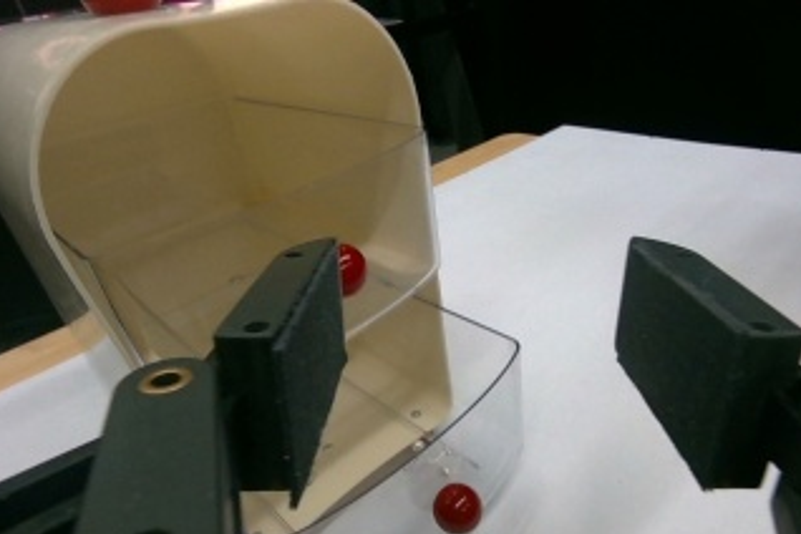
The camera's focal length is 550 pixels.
Input: Planning a pinch grasp: is the red knob at 457,507 narrower than the 0.03m finger gap? Write 1 for yes and 0 for no.
Output: 1
